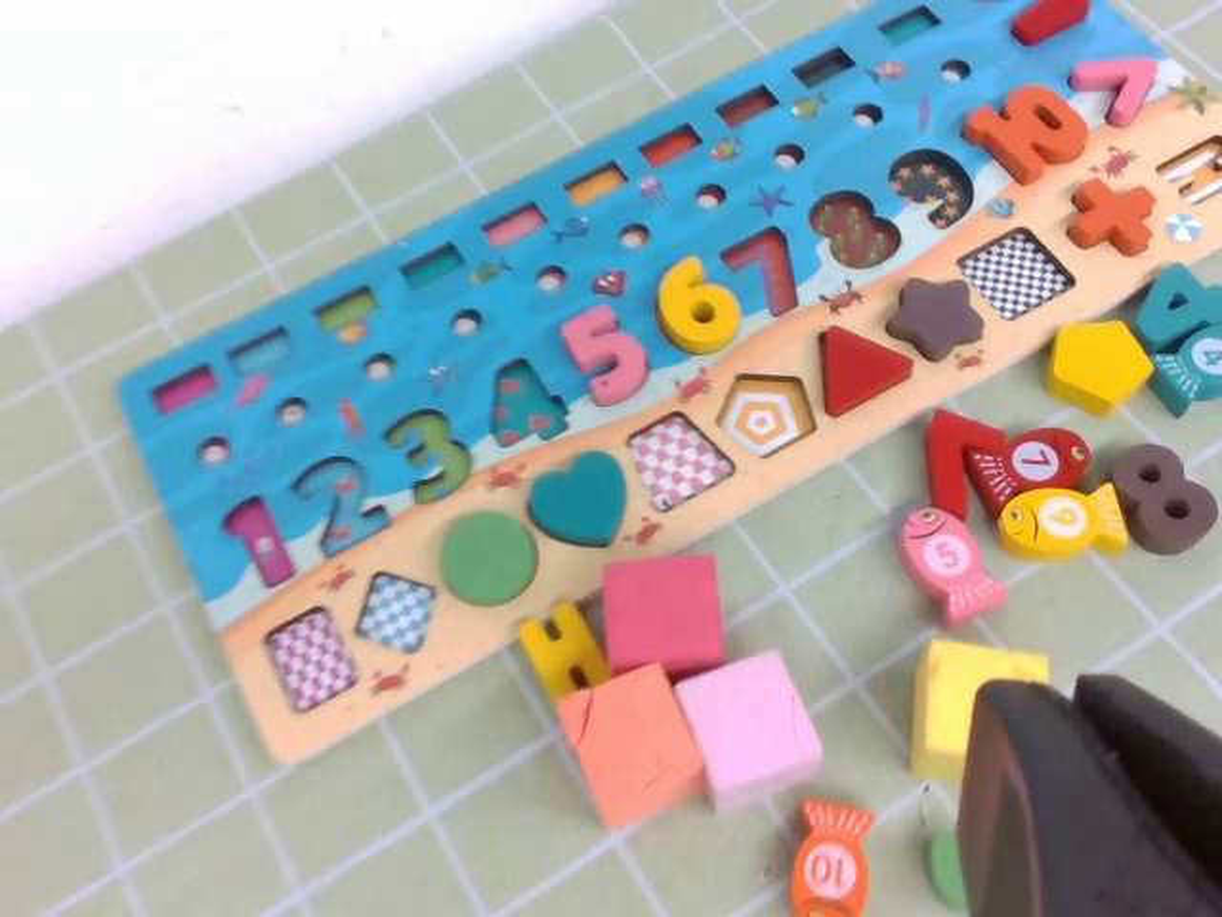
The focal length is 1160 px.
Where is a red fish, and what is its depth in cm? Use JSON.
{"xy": [1051, 457], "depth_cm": 40.2}
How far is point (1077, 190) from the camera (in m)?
0.45
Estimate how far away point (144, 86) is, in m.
0.48
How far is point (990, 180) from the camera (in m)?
0.46
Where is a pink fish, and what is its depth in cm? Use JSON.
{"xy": [940, 553], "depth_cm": 39.0}
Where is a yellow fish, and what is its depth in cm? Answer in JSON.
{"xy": [1051, 524], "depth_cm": 39.0}
